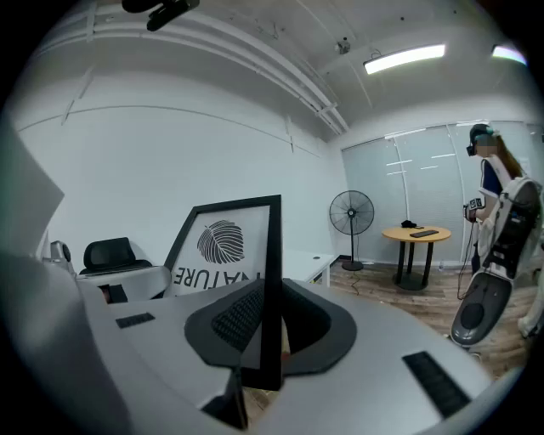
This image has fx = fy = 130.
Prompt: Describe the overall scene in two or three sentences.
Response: A robot's gripper is holding a black-framed picture with a leaf design in a white-walled room with a wood-look floor. Behind it are a dark chair, a white table and some other furniture. On the right, a person wearing a headset stands next to a piece of white and black robotic equipment.

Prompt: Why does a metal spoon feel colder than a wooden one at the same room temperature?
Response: Metal conducts heat away from your hand faster than wood does.

Prompt: From this vantage point, how far off is the surface at x=286, y=155?
Response: 1.58 m

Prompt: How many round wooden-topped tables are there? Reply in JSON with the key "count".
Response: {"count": 1}

